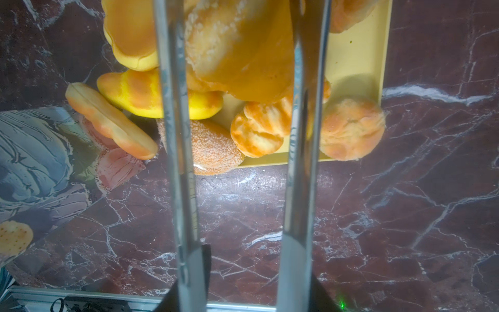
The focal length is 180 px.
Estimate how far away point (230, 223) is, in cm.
30.3
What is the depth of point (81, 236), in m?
0.378
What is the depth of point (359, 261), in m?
0.291
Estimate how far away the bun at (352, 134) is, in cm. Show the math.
Real size: about 6.1 cm
Opposite edges: (352, 98), (352, 159)
Size in pixels = 159 - 98 = 61 px
Depth = focal length * real size / size in pixels = 180 * 6.1 / 61 = 18.0 cm
